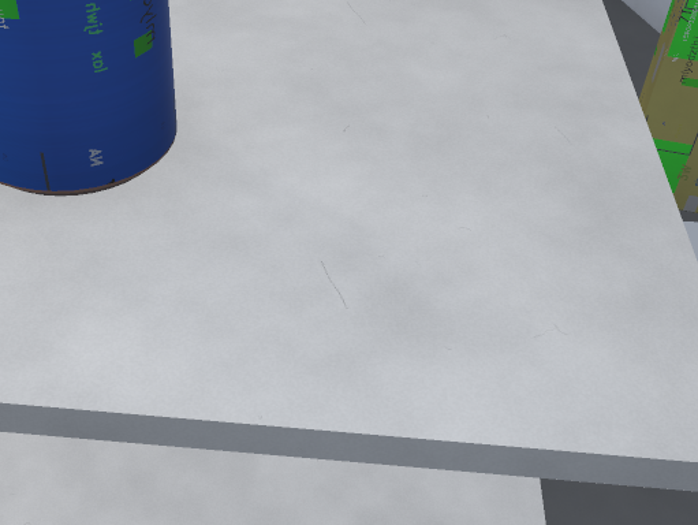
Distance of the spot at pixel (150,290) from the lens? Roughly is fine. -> Approx. 9 inches
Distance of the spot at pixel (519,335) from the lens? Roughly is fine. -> Approx. 9 inches
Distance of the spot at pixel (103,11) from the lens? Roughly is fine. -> Approx. 9 inches
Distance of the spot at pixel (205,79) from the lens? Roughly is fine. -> Approx. 13 inches
